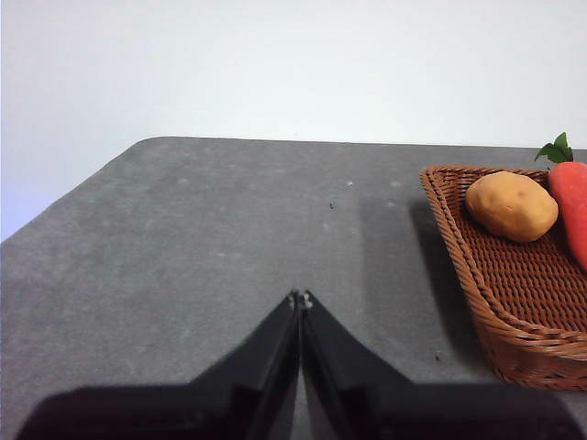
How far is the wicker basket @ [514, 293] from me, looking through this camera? 13.6 inches
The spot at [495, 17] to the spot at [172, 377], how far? 27.1 inches
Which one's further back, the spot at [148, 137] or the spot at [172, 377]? The spot at [148, 137]
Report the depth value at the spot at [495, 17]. 25.8 inches
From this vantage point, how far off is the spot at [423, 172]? 18.0 inches
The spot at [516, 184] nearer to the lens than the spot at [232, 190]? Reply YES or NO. YES
